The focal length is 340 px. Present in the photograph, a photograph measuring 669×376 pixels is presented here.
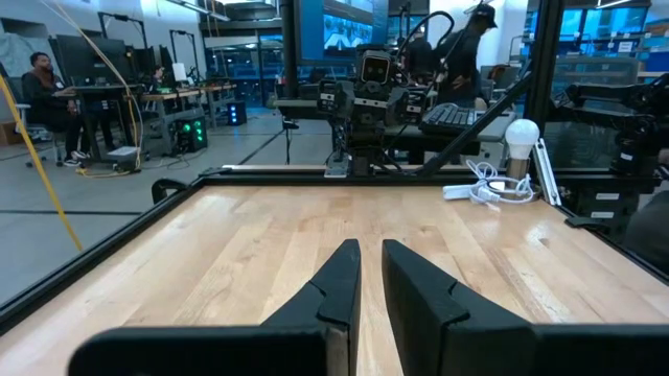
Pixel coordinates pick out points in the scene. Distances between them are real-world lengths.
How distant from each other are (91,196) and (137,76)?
5.668 feet

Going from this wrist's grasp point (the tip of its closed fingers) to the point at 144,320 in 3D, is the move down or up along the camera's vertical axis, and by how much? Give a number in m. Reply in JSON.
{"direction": "down", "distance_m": 0.118}

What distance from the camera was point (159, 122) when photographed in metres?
4.417

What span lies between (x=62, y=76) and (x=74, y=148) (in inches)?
30.80

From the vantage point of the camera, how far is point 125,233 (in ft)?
1.721

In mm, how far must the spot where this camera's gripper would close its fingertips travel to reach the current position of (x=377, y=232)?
438

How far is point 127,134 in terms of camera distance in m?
4.084

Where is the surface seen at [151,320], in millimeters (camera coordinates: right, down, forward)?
(-198, 137, 356)

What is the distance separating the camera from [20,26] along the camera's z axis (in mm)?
4018

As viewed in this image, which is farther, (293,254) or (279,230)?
(279,230)

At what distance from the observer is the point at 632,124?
691 mm

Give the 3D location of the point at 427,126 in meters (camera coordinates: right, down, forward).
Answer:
(0.253, -0.182, 0.954)

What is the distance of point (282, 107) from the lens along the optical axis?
122.8 centimetres

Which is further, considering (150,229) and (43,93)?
(43,93)

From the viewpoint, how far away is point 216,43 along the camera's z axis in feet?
17.349

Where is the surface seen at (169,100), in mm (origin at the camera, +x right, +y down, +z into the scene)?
(-2354, -1277, 4739)

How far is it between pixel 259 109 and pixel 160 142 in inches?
68.43

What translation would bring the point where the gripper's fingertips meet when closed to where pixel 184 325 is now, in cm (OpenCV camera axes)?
(-16.8, 12.0, 23.9)

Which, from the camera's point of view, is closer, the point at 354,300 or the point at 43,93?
the point at 354,300

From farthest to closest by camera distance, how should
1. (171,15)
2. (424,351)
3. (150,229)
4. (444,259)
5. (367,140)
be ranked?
(171,15) → (367,140) → (150,229) → (444,259) → (424,351)

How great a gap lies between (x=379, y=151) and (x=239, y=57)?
529.7cm

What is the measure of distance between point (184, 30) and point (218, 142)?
1841 millimetres

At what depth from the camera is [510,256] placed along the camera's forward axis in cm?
46.2

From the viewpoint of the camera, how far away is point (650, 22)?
12.889 feet

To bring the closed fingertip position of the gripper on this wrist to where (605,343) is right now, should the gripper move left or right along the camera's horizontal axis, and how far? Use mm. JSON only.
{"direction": "right", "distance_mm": 18}

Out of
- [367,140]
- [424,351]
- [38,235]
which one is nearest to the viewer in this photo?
[424,351]

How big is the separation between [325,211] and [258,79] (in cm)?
530.7
